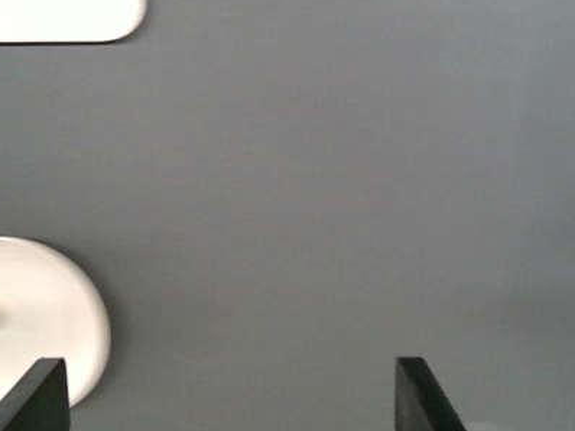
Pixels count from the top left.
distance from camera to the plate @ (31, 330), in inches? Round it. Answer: Around 22 inches
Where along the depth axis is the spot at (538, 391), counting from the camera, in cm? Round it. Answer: Around 62 centimetres
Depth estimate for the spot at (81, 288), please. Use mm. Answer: Around 552 millimetres
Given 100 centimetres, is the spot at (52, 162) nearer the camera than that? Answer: Yep
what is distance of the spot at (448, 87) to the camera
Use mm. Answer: Around 532 millimetres
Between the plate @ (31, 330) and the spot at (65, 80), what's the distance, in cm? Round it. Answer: Around 26 centimetres
